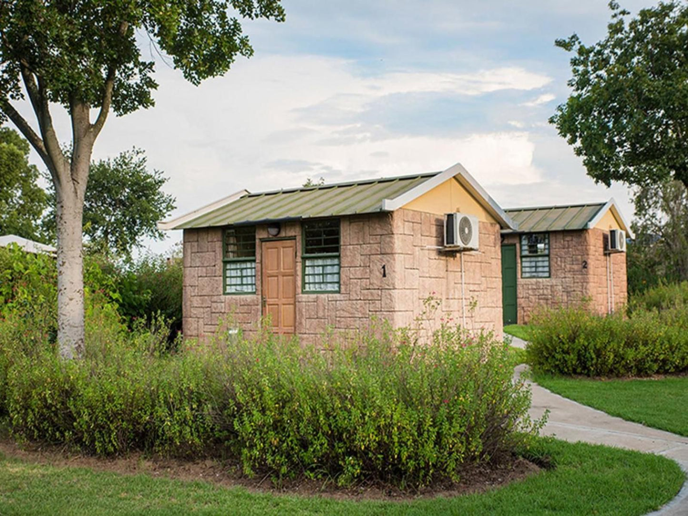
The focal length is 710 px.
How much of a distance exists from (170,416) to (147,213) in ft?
117

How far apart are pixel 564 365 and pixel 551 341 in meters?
0.43

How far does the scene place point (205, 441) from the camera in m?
6.36

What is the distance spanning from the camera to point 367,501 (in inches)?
205

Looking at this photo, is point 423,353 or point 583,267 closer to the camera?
point 423,353

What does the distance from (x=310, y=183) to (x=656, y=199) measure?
1494 centimetres

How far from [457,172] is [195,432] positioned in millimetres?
8723

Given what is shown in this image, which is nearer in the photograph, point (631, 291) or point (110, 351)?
point (110, 351)

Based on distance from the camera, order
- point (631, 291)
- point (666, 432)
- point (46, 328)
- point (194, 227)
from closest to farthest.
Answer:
point (666, 432)
point (46, 328)
point (194, 227)
point (631, 291)

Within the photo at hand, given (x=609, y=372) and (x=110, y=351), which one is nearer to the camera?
(x=110, y=351)

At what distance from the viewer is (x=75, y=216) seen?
8.49 meters

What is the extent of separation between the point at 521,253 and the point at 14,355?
625 inches

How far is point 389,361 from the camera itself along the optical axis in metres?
6.26

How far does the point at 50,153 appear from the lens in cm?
859

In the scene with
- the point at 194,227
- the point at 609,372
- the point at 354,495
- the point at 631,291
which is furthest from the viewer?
the point at 631,291

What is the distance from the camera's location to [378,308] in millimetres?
11906

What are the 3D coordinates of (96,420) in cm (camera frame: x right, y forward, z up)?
(-230, 659, -150)

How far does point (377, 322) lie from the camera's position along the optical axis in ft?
38.2

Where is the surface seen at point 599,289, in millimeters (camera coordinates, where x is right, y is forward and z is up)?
(7449, 20750, -910)

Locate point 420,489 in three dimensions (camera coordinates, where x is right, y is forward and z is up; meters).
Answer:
(0.58, 5.41, -1.76)

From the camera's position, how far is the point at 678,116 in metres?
21.8

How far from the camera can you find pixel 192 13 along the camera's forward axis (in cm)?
948

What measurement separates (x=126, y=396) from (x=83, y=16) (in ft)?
16.7
